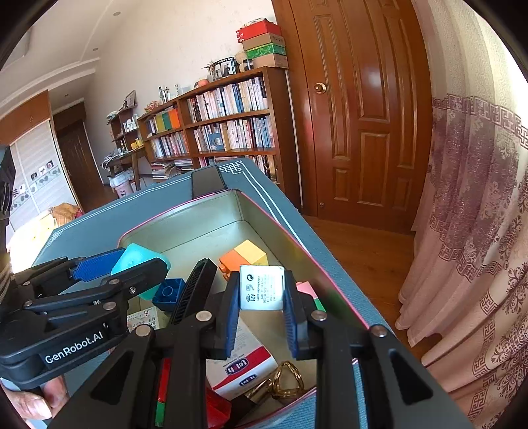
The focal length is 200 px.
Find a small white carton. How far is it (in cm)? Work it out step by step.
Pixel: (261, 288)
Endpoints: (261, 310), (262, 265)
Span in the image = √((262 - 261)² + (310 - 265)²) = 45 px
True span ≈ 2.4 cm
Distance = focal length · true span / span in the image = 200 · 2.4 / 45 = 10.7 cm
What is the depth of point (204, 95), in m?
1.209
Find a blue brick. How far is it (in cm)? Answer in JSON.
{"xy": [169, 294], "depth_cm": 19.2}
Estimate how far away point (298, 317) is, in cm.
7.5
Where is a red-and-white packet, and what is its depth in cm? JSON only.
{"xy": [241, 363], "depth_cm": 11.0}
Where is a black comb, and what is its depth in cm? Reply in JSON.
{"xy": [191, 290], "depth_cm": 17.2}
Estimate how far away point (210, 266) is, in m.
0.208
